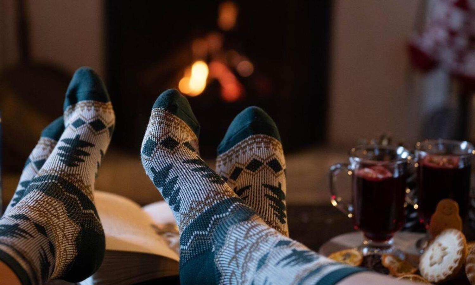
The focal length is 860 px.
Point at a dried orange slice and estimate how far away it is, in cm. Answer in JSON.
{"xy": [397, 265], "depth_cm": 102.8}
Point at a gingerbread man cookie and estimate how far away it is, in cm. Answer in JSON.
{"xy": [445, 217], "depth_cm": 106.2}
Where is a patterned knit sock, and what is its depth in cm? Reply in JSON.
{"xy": [256, 166], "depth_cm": 115.4}
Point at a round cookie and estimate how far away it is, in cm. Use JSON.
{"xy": [443, 256], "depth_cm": 100.0}
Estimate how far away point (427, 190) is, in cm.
109.5
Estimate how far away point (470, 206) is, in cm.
113.6
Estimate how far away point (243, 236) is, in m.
0.918
